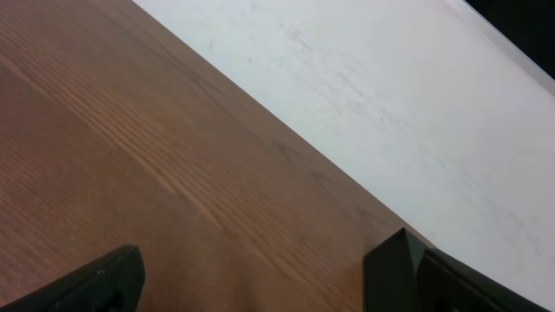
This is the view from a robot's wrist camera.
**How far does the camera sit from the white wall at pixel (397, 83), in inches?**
Around 23 in.

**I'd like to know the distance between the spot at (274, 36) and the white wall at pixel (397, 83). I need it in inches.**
Around 10 in.

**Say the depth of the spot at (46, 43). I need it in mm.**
Around 359 mm.

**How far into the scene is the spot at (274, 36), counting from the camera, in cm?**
Around 61 cm.

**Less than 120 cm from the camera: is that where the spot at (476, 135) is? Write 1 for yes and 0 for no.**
1

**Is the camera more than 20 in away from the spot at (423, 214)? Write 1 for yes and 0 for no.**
1

